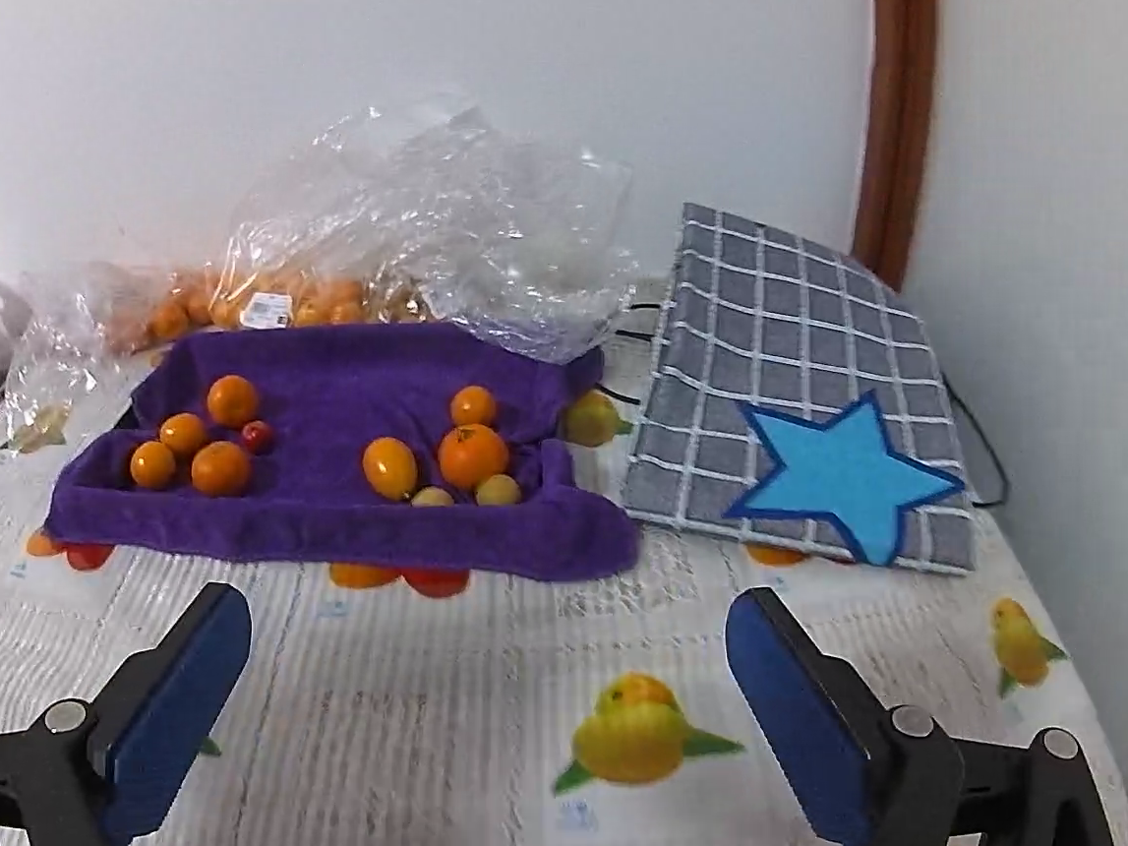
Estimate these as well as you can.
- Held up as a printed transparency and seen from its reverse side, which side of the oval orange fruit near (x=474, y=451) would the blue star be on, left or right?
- Left.
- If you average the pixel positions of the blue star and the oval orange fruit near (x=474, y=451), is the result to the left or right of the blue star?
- Left.
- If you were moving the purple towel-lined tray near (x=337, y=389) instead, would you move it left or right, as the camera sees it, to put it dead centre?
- Right.
